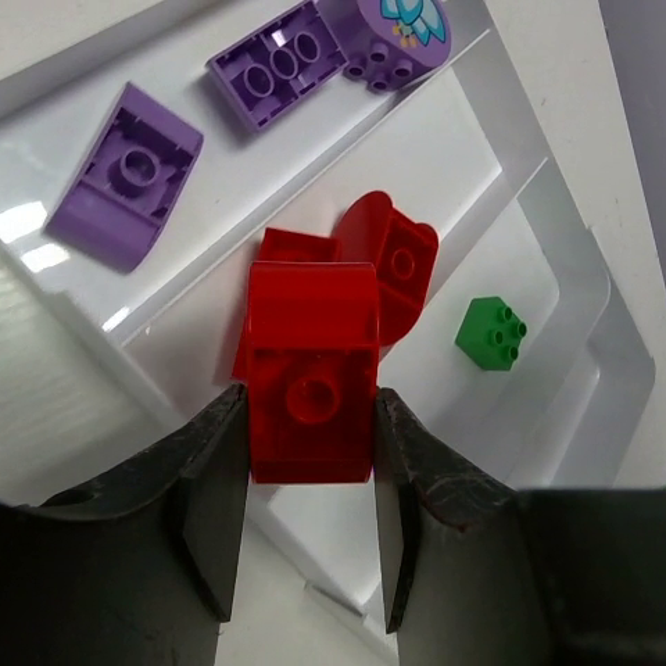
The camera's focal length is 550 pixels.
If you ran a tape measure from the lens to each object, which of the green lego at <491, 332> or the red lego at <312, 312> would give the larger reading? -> the green lego
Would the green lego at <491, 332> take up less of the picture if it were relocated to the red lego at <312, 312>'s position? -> no
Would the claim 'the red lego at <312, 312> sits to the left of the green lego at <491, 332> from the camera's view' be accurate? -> yes
